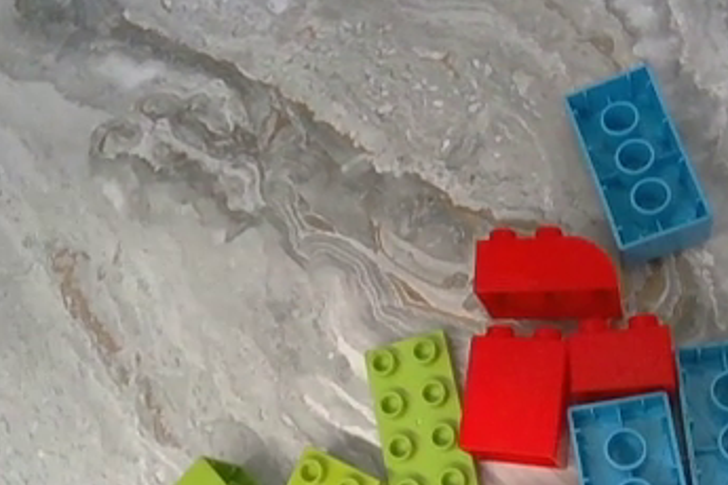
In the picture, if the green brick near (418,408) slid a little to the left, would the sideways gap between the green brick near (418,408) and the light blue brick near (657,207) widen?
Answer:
yes
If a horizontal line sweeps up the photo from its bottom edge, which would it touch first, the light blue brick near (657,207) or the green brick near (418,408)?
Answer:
the green brick
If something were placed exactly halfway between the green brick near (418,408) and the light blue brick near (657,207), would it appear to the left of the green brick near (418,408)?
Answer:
no
